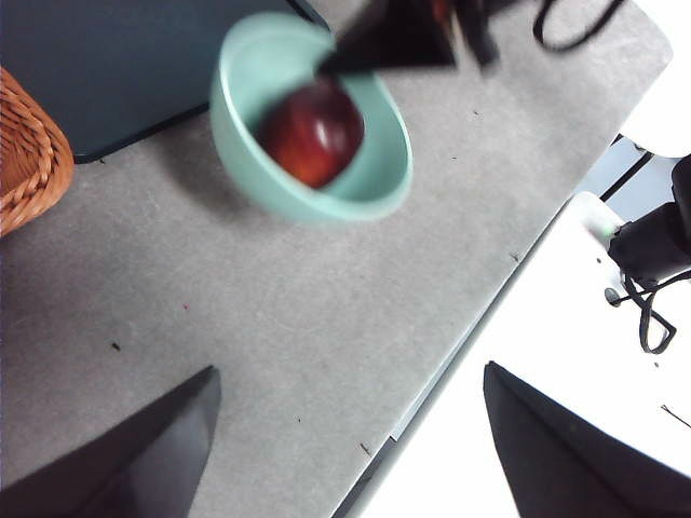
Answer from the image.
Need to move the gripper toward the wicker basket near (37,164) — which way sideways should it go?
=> left
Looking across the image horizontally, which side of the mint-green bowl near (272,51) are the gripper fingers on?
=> right
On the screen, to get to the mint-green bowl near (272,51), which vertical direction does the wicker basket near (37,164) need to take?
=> up
